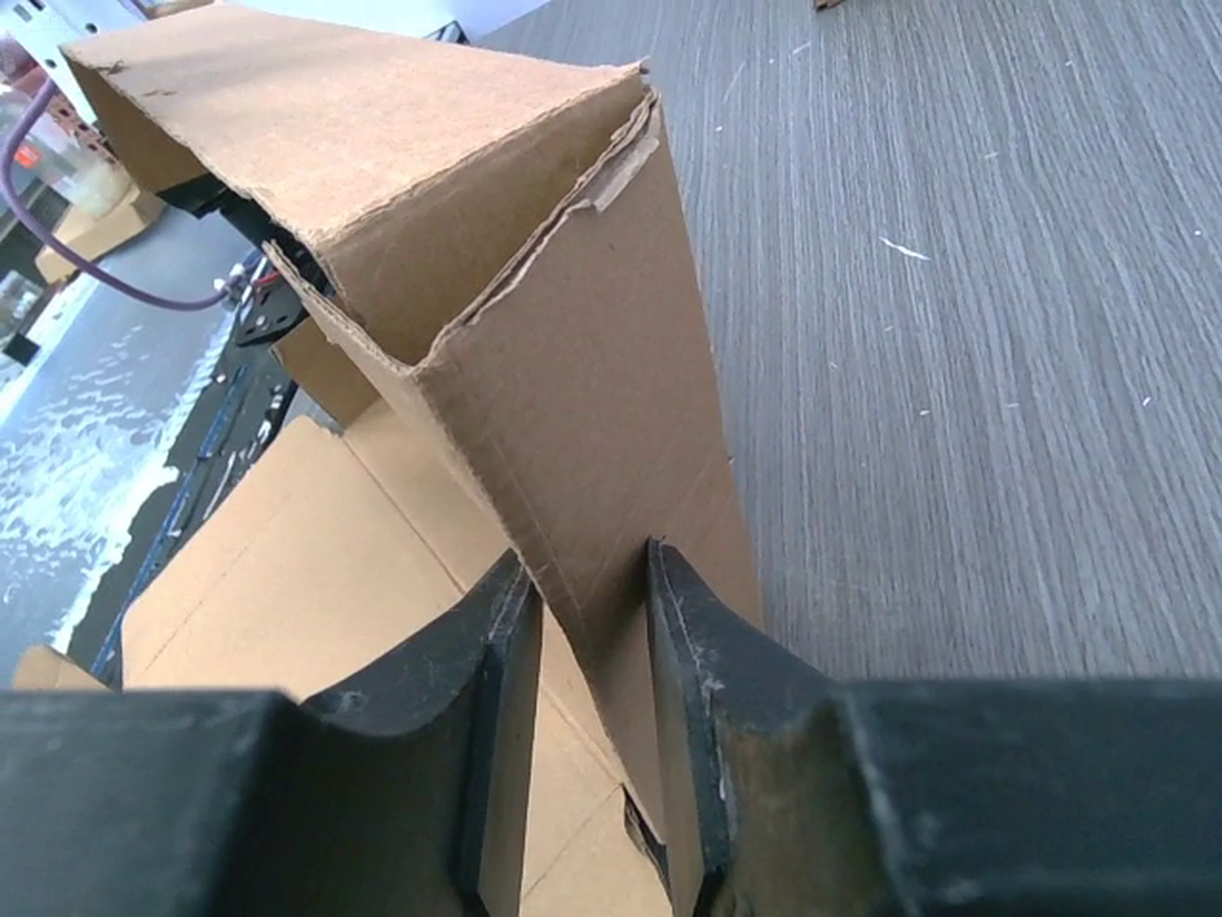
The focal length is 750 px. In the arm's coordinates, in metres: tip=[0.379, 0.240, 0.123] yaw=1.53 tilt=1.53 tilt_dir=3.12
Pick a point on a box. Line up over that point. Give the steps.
Box: pixel (482, 199)
Spot straight below the gripper: (589, 556)
Offset right in the picture ~ 0.017 m (measured parallel to the ground, though from here the point appears left of the landing spot)
Offset up in the picture ~ 0.014 m
Picture right, in the arm's axes = (cos(yaw), sin(yaw)) = (cos(1.53), sin(1.53)) = (0.041, 0.999)
Picture up, in the arm's axes = (-sin(yaw), cos(yaw)) = (-0.999, 0.041)
Move = offset right * picture right + offset up * picture up = 0.017 * (0.041, 0.999) + 0.014 * (-0.999, 0.041) = (-0.013, 0.018) m
Goal = tip + move = (0.379, 0.240) + (-0.013, 0.018) = (0.366, 0.258) m
Distance to move = sqrt((-0.013)**2 + 0.018**2) = 0.022 m
Lined up to begin with (within 0.02 m)? 0.022 >= 0.02, so no
